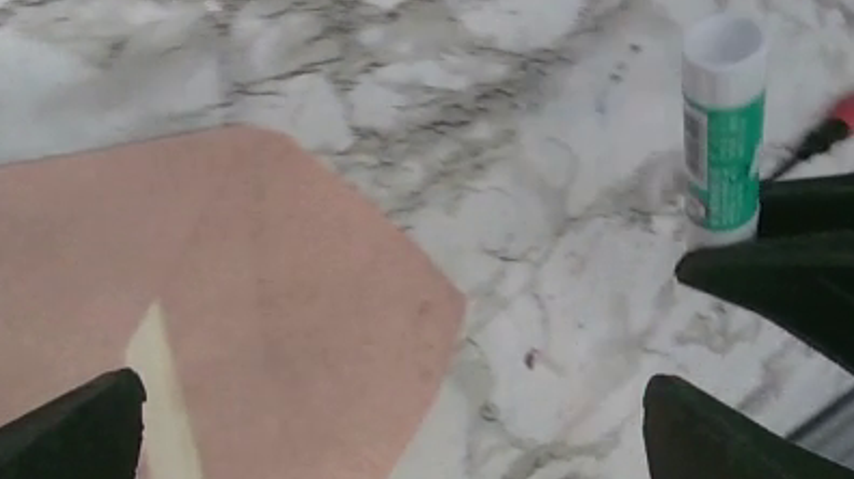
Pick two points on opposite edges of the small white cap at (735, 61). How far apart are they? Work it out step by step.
True size ≈ 2.0 cm
Opposite edges: (684, 61), (766, 61)
Apparent size = 766 - 684 = 82 px
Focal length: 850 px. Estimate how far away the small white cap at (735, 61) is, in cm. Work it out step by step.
Distance = focal length · true size / apparent size = 850 · 2.0 / 82 = 20.7 cm
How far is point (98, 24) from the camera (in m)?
0.236
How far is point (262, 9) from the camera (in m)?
0.270
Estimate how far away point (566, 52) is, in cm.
37.3
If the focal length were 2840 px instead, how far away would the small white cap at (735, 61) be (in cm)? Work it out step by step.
Distance = focal length · true size / apparent size = 2840 · 2.0 / 82 = 69.3 cm
